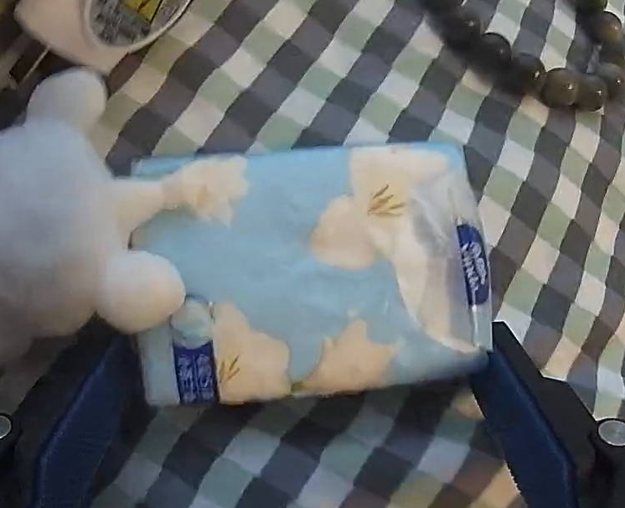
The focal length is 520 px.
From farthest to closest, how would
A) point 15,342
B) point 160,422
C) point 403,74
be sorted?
point 403,74
point 160,422
point 15,342

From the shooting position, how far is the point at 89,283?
8.7cm

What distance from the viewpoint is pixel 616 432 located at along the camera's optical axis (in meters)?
0.072

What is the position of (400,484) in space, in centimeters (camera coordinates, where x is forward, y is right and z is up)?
(10.4, 1.9, -5.0)

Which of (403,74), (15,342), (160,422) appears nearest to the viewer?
(15,342)

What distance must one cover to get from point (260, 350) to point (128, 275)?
0.092ft

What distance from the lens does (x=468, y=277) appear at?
0.099 meters

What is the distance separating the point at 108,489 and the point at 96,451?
0.091 ft

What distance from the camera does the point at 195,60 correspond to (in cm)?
12.1

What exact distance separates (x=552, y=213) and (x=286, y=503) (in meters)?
0.097

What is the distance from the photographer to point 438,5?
0.437ft

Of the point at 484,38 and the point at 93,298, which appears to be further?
the point at 484,38

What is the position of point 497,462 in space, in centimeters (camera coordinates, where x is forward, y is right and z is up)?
(10.6, 4.1, -4.8)

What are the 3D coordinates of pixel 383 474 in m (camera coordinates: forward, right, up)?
(0.104, 0.015, -0.048)

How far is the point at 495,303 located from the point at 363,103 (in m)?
0.060

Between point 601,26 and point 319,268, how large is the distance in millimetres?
129

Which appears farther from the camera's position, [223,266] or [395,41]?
[395,41]

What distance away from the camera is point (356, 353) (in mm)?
98

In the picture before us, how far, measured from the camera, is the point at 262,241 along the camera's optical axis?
3.89 inches

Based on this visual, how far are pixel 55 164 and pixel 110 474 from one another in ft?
0.223

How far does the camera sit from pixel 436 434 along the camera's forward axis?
11.1cm

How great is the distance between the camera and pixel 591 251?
0.421ft

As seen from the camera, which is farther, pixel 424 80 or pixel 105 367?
pixel 424 80
